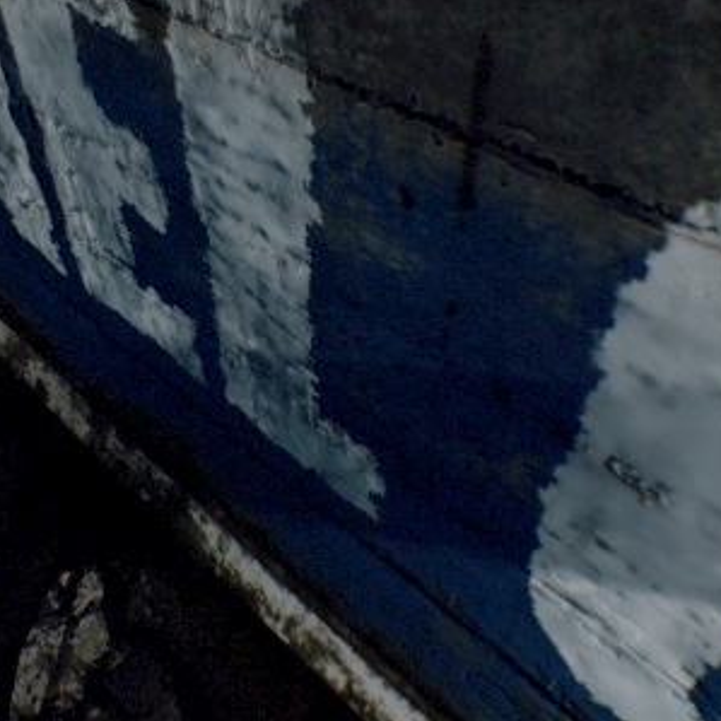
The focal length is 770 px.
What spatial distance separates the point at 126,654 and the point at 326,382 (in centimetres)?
111

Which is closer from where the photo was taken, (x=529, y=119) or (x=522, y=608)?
(x=529, y=119)

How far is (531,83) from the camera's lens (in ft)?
2.22

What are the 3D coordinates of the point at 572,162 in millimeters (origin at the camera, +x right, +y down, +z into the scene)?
(179, -178, 705)

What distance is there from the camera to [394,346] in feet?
3.49

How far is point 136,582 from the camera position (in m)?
2.09

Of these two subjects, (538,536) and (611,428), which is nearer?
(611,428)

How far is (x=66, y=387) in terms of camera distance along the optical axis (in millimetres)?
2344

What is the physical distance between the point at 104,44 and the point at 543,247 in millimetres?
708

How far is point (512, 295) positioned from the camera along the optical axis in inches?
33.8

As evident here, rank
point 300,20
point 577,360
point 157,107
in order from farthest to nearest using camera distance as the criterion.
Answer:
point 157,107 → point 577,360 → point 300,20

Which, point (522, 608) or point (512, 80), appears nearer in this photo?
point (512, 80)

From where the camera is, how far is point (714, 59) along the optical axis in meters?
0.58

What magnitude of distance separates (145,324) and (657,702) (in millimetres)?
1089

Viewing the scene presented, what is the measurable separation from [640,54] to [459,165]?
8.4 inches

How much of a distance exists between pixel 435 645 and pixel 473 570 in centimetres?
37

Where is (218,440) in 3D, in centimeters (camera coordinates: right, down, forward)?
(-33, 17, 176)

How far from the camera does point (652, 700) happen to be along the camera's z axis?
1.20m

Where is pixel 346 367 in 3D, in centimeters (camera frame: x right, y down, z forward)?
(-3, 0, 118)

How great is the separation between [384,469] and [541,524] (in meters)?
0.28

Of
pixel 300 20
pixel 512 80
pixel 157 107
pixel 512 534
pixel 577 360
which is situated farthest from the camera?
pixel 512 534

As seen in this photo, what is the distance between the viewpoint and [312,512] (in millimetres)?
1632

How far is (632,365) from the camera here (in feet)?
2.69
